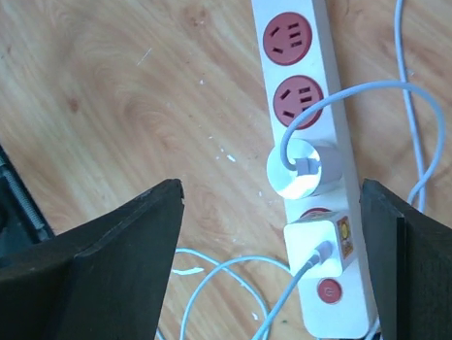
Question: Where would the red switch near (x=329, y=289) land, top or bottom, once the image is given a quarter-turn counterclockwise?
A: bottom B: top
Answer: B: top

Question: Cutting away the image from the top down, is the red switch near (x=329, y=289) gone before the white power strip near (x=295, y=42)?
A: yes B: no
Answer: B: no

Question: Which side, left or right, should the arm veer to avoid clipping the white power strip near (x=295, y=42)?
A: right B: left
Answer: B: left

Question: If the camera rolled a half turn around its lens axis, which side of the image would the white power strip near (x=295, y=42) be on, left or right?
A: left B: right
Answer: A: left

